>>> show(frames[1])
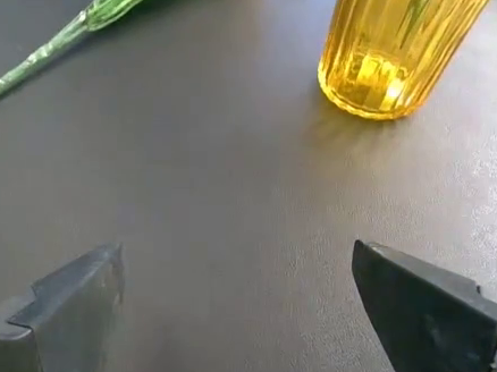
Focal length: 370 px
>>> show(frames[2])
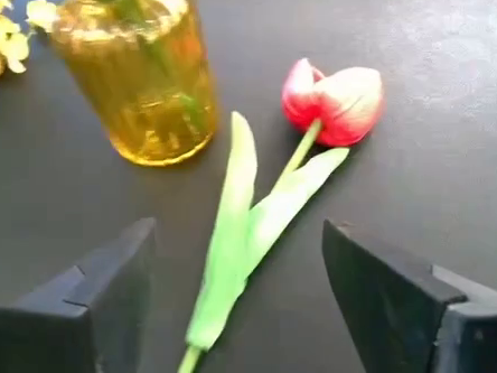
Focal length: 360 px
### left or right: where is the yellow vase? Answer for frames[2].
left

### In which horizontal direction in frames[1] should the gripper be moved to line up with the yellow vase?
right

